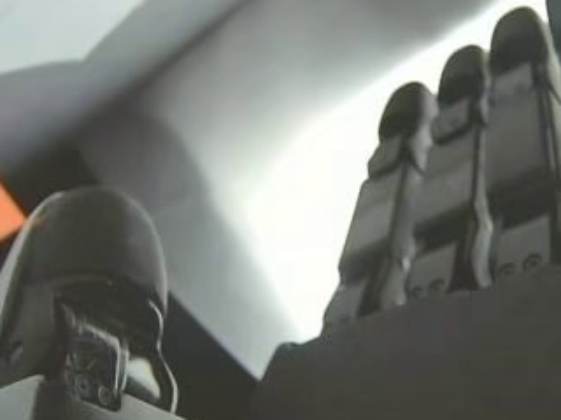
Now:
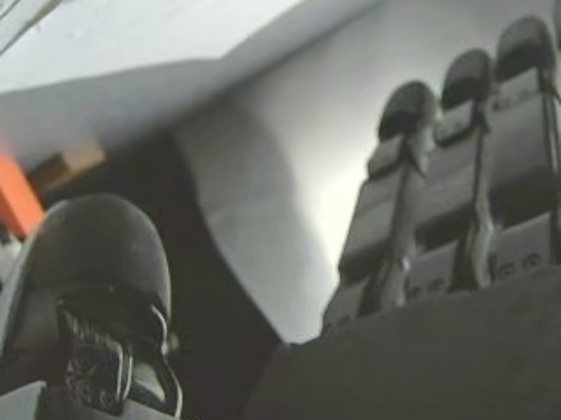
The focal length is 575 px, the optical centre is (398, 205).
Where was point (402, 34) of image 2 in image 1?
[288, 19]
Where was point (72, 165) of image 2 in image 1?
out of view
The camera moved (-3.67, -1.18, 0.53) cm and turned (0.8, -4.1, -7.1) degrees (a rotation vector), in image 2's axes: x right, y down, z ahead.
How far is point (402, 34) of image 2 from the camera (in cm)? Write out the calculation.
Same point in image 1: (288, 19)
Lens distortion: small
Corrected for the turn = (288, 19) rotated by (-0.8, 4.1, 7.1) degrees = (353, 20)
Shift in x = 353 - 402 = -49 px
Pixels from centre = 353 - 398 = -45 px
Depth = (focal length * move right - pixels from centre * move ahead) / shift = (575 * (-3.67) - (-45) * 0.53) / (-49) = (-2110.25 - (-23.85)) / (-49) = -2086.4 / (-49) = 42.6 cm
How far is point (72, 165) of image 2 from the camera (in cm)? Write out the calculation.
Same point in image 1: out of view, so can't triangulate
Depth ~ 41.0 cm
